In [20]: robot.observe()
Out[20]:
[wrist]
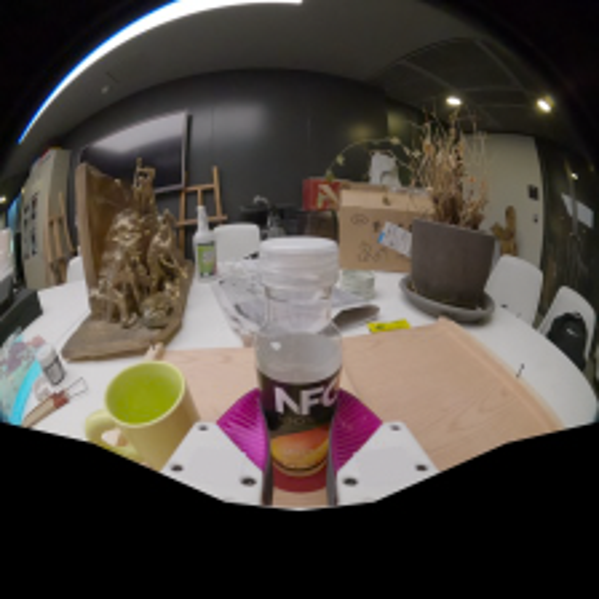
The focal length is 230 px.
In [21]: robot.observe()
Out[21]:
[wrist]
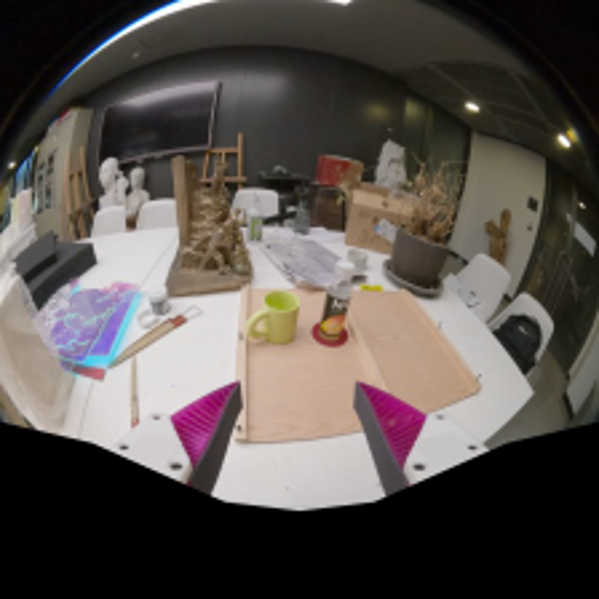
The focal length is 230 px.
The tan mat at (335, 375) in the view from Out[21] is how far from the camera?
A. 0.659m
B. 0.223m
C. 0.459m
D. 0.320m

C

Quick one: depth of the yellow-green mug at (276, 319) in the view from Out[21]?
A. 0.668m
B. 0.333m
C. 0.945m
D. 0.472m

D

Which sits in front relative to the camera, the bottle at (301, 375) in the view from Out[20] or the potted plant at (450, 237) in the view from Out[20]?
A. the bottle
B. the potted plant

A

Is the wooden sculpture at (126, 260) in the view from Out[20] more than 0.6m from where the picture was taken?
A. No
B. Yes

A

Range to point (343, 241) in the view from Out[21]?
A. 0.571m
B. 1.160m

B

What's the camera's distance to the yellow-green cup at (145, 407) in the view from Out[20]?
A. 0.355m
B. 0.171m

B

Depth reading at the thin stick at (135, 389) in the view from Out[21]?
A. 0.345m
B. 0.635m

A

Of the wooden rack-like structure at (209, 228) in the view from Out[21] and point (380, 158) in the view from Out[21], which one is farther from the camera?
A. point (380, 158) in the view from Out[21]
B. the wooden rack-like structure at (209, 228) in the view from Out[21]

A

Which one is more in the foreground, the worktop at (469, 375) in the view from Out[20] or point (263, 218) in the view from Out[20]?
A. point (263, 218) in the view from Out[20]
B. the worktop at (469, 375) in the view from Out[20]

B

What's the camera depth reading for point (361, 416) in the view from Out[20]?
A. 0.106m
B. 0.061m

A

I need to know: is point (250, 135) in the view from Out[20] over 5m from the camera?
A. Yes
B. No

B

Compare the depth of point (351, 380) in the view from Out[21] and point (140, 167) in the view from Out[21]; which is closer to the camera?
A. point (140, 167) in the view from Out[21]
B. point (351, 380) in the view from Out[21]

B

